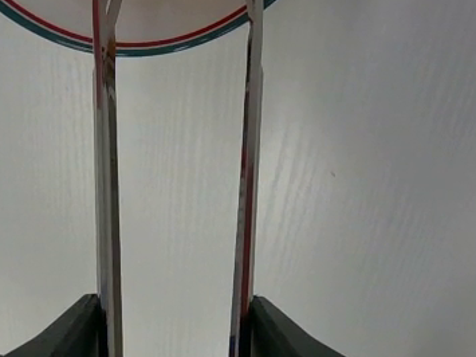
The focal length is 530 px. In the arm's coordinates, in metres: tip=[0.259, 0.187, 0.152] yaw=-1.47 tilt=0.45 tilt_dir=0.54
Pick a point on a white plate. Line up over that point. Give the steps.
White plate: at (148, 46)
Where the gripper would land: (231, 155)
Offset right in the picture: about -0.036 m
Offset up in the picture: about 0.056 m
Picture right, in the arm's axes = (cos(yaw), sin(yaw)) = (cos(-1.47), sin(-1.47)) = (0.101, -0.995)
Picture up, in the arm's axes = (-sin(yaw), cos(yaw)) = (0.995, 0.101)
Move = offset right * picture right + offset up * picture up = -0.036 * (0.101, -0.995) + 0.056 * (0.995, 0.101) = (0.052, 0.041) m
Target = tip + move = (0.259, 0.187) + (0.052, 0.041) = (0.311, 0.228) m
Length of the move = sqrt(0.052^2 + 0.041^2) = 0.066 m
Lined up before the move (within 0.02 m)? 0.066 >= 0.02, so no
